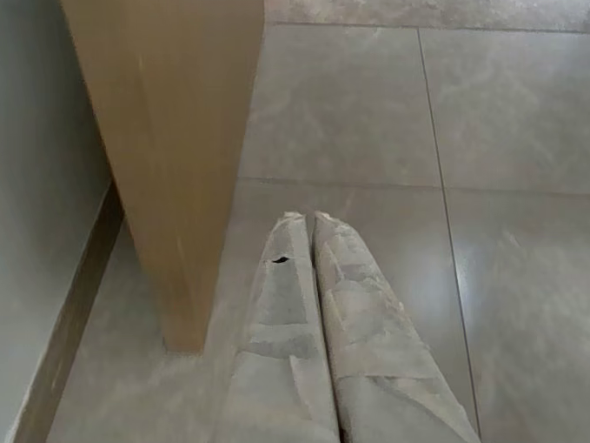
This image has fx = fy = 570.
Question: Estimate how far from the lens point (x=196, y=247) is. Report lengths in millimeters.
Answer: Depth: 744 mm.

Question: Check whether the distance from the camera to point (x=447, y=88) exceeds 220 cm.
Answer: no

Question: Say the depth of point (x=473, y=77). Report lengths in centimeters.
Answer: Roughly 137.5 cm from the viewpoint.

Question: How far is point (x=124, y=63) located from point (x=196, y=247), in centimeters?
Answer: Best guess: 31.3 cm.

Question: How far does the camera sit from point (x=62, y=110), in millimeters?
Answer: I'd estimate 808 mm.

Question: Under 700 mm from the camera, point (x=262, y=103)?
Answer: no

